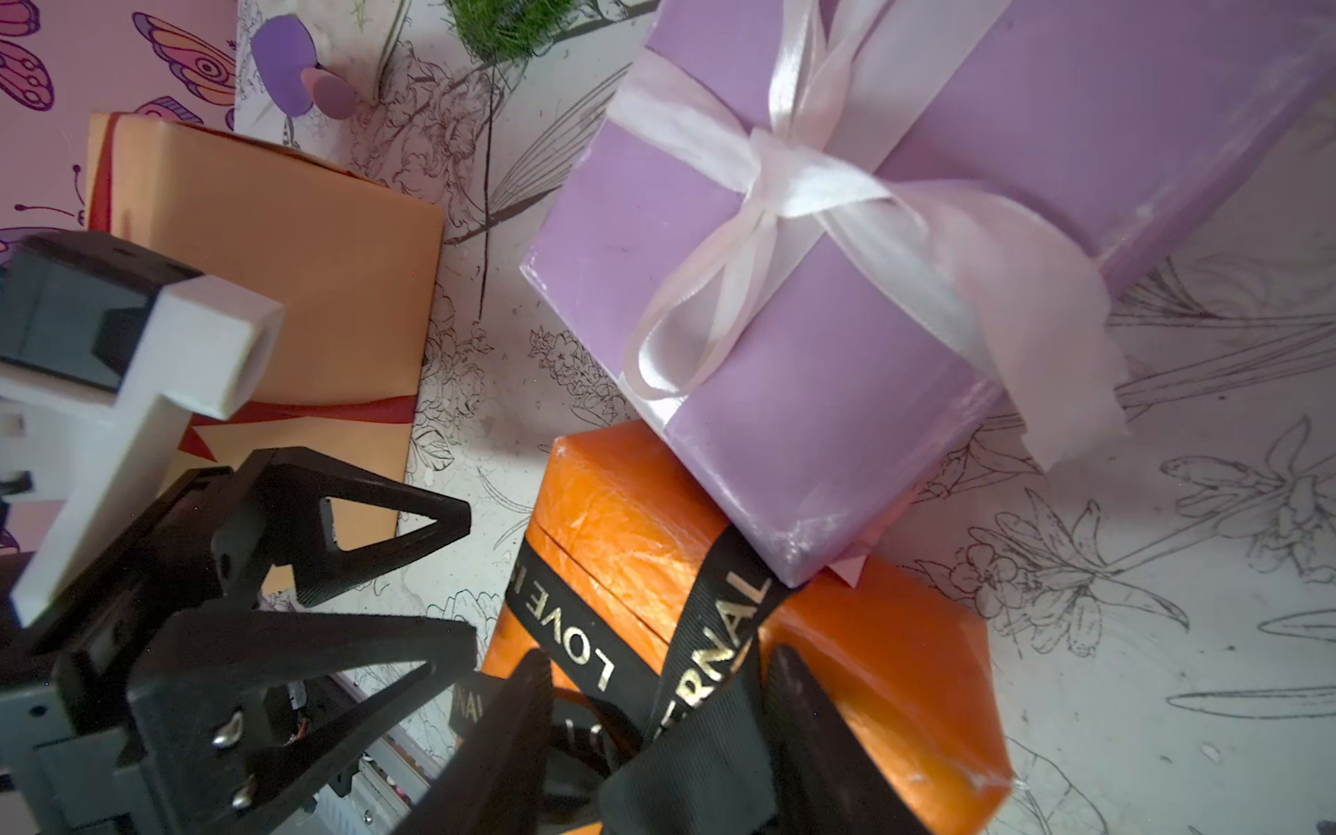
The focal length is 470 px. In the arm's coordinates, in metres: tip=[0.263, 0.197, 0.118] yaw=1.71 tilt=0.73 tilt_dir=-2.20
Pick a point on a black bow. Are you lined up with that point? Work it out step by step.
Black bow: pixel (686, 775)
Going straight down, the gripper lands at: (720, 624)
Offset right in the picture ≈ -0.002 m
Offset up in the picture ≈ -0.027 m
Picture right, in the arm's axes = (cos(yaw), sin(yaw)) = (cos(1.71), sin(1.71)) = (-0.139, 0.990)
Picture up, in the arm's axes = (-sin(yaw), cos(yaw)) = (-0.990, -0.139)
Move = offset right · picture right + offset up · picture up = -0.002 · (-0.139, 0.990) + (-0.027) · (-0.990, -0.139) = (0.027, 0.002) m
Goal = tip + move = (0.263, 0.197) + (0.027, 0.002) = (0.290, 0.199) m
Length of the move = √(0.027² + 0.002²) = 0.027 m
Lined up (within 0.02 m)? 0.027 ≥ 0.02, so no
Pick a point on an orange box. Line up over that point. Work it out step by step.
Orange box: pixel (890, 650)
Going straight down, the gripper lands at: (720, 624)
Offset right in the picture ≈ 0.037 m
Offset up in the picture ≈ -0.002 m
Picture right, in the arm's axes = (cos(yaw), sin(yaw)) = (cos(1.71), sin(1.71)) = (-0.139, 0.990)
Picture up, in the arm's axes = (-sin(yaw), cos(yaw)) = (-0.990, -0.139)
Move = offset right · picture right + offset up · picture up = 0.037 · (-0.139, 0.990) + (-0.002) · (-0.990, -0.139) = (-0.003, 0.037) m
Goal = tip + move = (0.263, 0.197) + (-0.003, 0.037) = (0.260, 0.234) m
Length of the move = √((-0.003)² + 0.037²) = 0.037 m
Lined up before moving (within 0.02 m)? 0.037 ≥ 0.02, so no
